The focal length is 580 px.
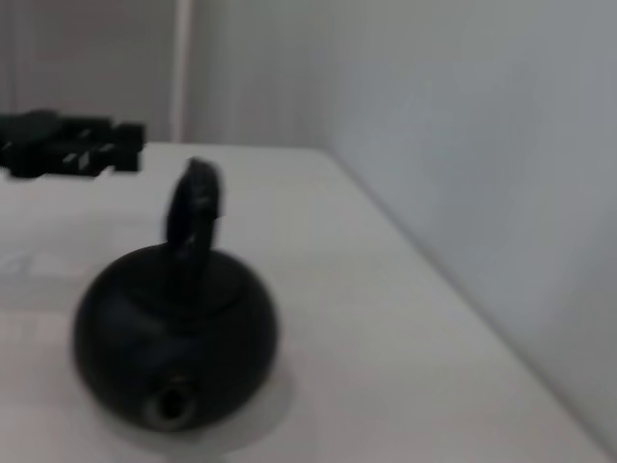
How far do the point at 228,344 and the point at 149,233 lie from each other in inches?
9.76

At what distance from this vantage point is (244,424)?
15.10 inches

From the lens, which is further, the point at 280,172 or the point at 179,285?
the point at 280,172

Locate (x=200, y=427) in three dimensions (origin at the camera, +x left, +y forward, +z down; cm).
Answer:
(7.3, 37.5, 12.4)

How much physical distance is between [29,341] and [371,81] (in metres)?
0.48

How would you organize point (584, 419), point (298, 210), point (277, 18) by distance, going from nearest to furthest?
point (584, 419), point (298, 210), point (277, 18)

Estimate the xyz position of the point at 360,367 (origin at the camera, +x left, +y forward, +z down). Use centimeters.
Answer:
(-3.5, 44.8, 10.4)

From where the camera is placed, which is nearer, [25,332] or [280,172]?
[25,332]

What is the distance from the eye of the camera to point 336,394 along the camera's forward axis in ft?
1.38

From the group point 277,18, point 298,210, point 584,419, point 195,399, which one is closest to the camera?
point 195,399

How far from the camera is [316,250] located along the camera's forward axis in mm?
581

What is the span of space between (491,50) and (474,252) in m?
0.18

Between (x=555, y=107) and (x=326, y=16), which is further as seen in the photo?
(x=326, y=16)

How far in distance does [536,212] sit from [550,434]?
176 mm

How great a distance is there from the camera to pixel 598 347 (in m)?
0.44

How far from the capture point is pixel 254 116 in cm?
109.9

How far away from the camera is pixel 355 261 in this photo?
574mm

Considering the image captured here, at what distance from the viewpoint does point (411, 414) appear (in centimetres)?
41.7

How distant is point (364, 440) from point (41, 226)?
344 millimetres

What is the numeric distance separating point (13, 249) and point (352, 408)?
31.2 cm

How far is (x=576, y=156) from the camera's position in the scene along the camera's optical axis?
1.476ft

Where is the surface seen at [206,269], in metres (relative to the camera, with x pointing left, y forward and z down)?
(0.064, 0.345, 0.022)

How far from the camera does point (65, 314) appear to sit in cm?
43.9
